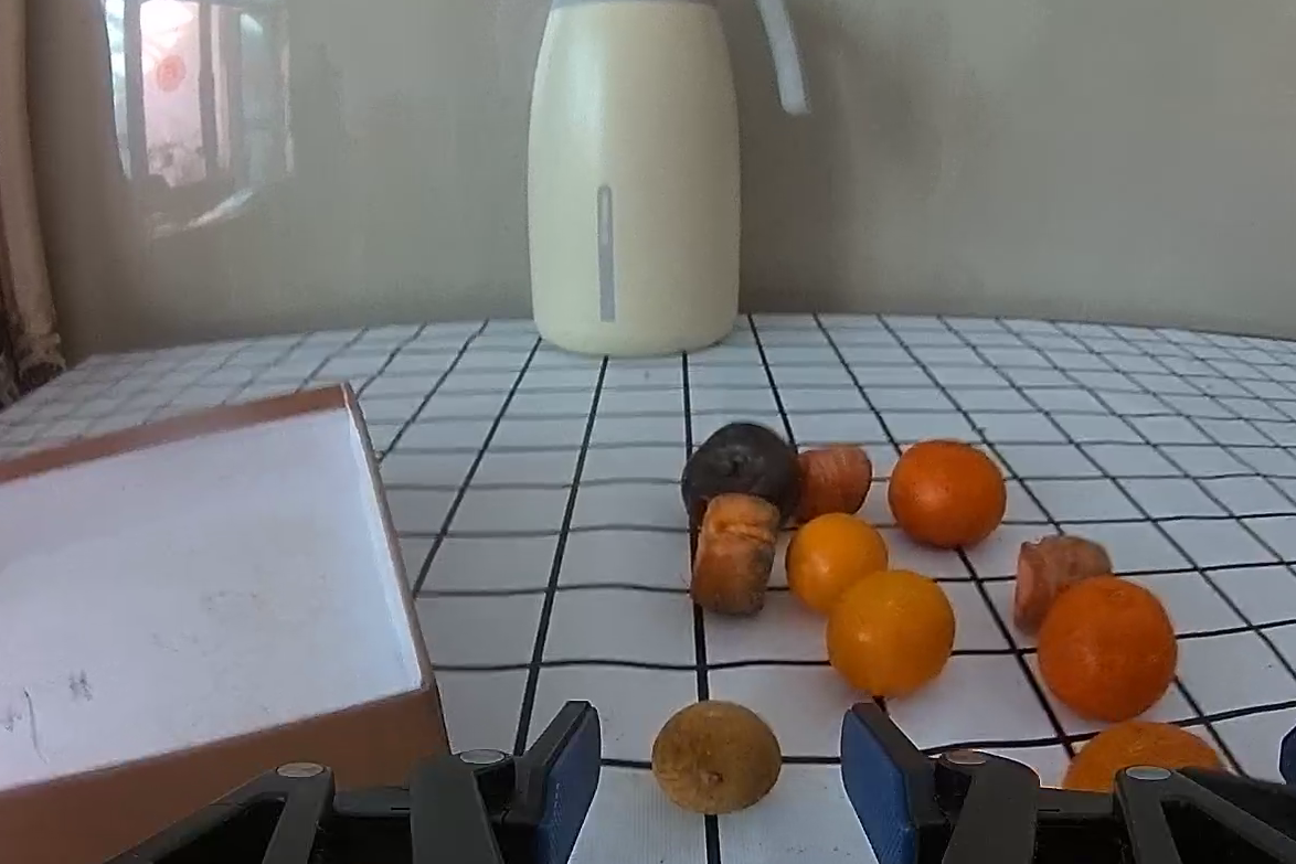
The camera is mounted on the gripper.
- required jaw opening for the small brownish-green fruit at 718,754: 1.1 inches
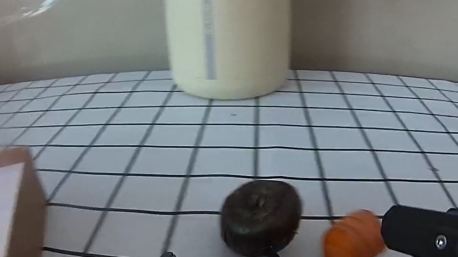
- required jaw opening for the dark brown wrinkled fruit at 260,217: 1.5 inches
